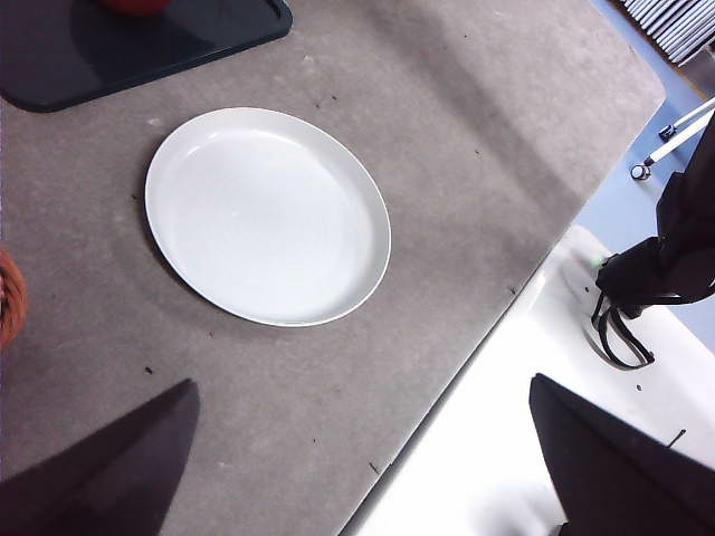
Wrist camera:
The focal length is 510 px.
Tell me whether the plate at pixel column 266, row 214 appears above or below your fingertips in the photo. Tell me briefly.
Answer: The plate at pixel column 266, row 214 appears above the fingertips in the photo.
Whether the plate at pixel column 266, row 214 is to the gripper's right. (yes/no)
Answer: No.
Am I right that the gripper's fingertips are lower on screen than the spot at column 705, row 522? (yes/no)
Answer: No.
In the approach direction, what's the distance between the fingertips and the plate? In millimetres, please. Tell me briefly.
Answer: 278mm along the approach axis.
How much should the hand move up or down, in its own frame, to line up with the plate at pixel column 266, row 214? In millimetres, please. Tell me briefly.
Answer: Go 28mm down.
